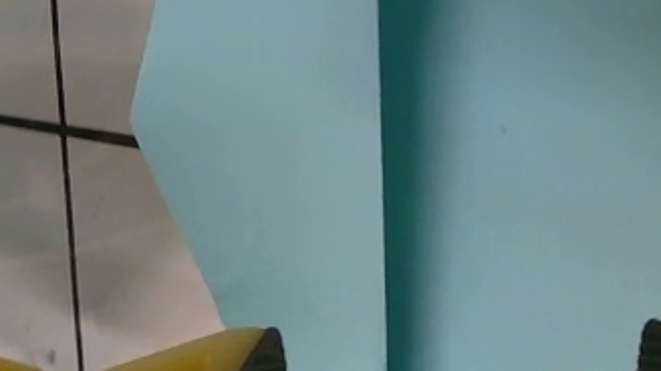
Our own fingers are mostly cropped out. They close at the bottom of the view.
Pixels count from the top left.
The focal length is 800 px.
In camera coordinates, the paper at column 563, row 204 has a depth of 14.5 centimetres.
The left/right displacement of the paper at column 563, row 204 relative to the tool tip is 1.9 centimetres right.
